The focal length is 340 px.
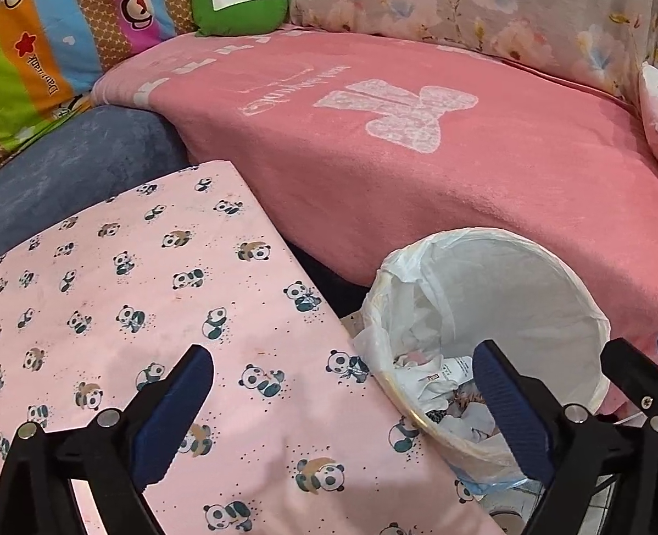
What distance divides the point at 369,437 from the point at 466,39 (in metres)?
0.985

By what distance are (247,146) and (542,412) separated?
0.531 m

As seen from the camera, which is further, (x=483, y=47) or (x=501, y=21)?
(x=483, y=47)

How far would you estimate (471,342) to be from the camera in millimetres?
457

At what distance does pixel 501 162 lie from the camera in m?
0.387

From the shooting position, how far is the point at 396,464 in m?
0.208

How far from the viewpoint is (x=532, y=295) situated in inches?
13.66

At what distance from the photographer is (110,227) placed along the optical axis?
0.376 meters

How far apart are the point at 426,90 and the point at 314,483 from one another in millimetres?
609

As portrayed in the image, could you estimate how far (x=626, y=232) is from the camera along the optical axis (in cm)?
30.6

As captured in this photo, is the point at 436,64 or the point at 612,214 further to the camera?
the point at 436,64

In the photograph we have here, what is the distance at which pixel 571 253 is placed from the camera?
0.310 m

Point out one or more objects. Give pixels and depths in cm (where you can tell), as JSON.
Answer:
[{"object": "white-lined trash bin", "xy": [501, 297], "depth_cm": 38.2}, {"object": "pink blanket", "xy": [446, 165], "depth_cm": 37.6}, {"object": "panda-print cloth", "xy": [116, 303], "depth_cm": 30.0}, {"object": "green cushion", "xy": [240, 3], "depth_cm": 85.4}, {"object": "striped monkey pillow", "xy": [6, 28]}]

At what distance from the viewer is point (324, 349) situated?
271 millimetres

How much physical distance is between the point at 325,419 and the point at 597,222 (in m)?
0.379

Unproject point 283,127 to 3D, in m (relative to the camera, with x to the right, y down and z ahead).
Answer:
(-0.068, -0.200, 0.455)

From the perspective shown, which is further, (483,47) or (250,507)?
(483,47)

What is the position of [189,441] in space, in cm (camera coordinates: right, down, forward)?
(-10.7, 13.4, 21.8)
